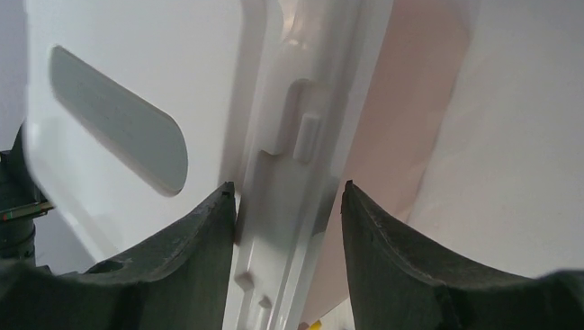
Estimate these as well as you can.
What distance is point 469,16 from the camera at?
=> Roughly 216 mm from the viewpoint.
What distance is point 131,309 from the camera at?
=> Roughly 51 mm from the viewpoint.
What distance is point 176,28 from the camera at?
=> Roughly 153 mm from the viewpoint.
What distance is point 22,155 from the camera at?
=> Roughly 357 mm from the viewpoint.
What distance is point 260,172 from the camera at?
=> Roughly 134 mm from the viewpoint.
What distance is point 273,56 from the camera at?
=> Roughly 121 mm from the viewpoint.
